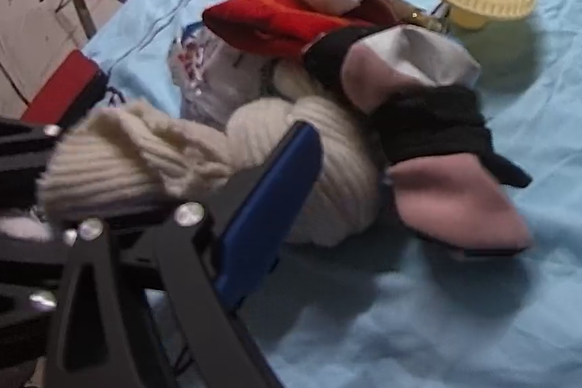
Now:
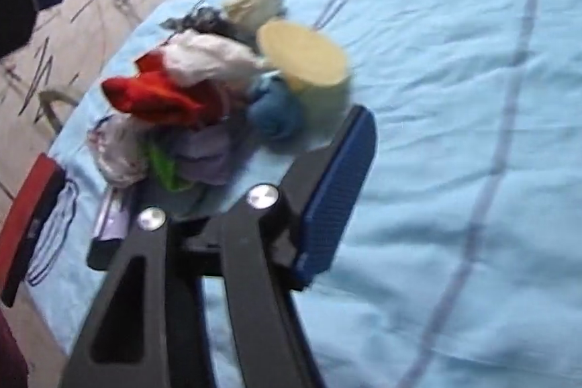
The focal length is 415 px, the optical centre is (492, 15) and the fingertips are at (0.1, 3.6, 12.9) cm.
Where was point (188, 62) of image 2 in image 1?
out of view
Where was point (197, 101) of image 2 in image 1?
[360, 19]
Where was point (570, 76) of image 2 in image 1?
out of view
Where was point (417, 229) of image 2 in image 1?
out of view
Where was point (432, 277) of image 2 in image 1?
out of view
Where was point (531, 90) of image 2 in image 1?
out of view
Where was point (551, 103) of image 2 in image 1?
out of view
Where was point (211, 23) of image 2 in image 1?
out of view
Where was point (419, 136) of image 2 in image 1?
out of view
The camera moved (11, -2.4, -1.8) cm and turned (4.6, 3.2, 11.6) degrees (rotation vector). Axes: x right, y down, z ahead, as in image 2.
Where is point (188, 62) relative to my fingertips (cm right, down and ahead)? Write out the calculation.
Match in image 1: out of view, so can't triangulate
Estimated depth: about 19.2 cm
Right of the camera: about -17.6 cm
Down from the camera: about 2.7 cm
From the fingertips = (right, down, depth) - fingertips = (-17.6, 2.7, 19.2) - (0.1, 3.6, 12.9) = (-17.7, -0.9, 6.3) cm
Between the fingers? no
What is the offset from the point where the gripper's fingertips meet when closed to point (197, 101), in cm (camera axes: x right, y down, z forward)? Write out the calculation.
Match in image 1: (360, 19)
Lens distortion: too large to triangulate
Estimated depth: about 19.1 cm
Right of the camera: about -17.0 cm
Down from the camera: about 4.9 cm
From the fingertips = (right, down, depth) - fingertips = (-17.0, 4.9, 19.1) - (0.1, 3.6, 12.9) = (-17.1, 1.3, 6.2) cm
Between the fingers? no
